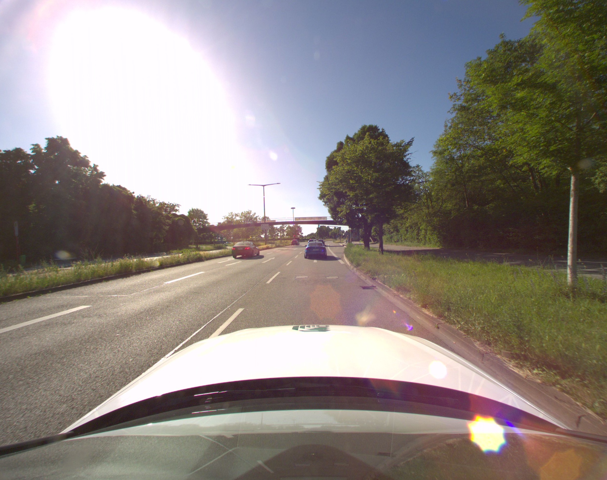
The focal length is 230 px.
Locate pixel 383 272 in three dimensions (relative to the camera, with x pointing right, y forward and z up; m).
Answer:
(2.91, 8.76, -1.29)

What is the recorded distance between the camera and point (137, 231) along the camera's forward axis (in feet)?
117

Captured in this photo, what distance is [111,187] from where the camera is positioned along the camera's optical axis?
34616 mm

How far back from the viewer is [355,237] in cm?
3609

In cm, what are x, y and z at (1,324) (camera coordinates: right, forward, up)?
(-596, 441, -165)

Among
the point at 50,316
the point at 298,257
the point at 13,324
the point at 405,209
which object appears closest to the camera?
the point at 13,324

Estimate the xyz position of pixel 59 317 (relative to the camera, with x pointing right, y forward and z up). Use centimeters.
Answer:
(-530, 484, -166)

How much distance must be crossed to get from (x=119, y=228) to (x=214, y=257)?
19.8 metres

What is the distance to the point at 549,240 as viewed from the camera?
12755mm

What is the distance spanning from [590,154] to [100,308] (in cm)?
1074

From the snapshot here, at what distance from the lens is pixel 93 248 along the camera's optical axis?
1140 inches

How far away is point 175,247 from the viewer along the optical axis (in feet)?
150

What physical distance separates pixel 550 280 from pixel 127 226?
134 ft

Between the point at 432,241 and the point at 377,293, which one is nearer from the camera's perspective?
the point at 377,293

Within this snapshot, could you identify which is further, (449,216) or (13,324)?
(449,216)

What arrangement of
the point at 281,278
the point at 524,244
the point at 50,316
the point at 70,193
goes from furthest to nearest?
the point at 70,193, the point at 524,244, the point at 281,278, the point at 50,316

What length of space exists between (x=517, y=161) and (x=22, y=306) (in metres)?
12.4

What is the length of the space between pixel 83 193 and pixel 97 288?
1222 inches

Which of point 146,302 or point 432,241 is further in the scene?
point 432,241

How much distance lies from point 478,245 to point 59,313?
23180 millimetres

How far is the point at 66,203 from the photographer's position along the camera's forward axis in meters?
25.4

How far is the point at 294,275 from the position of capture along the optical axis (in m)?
10.1

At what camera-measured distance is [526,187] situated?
1498 centimetres
